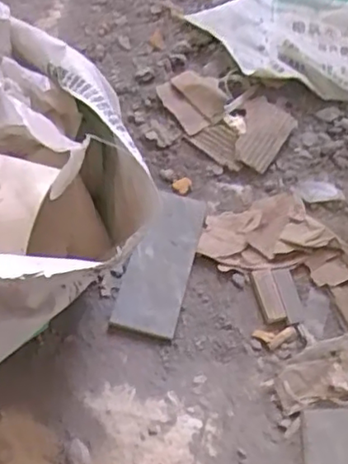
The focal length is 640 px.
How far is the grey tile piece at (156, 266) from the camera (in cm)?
67.8
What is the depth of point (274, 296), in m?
0.66
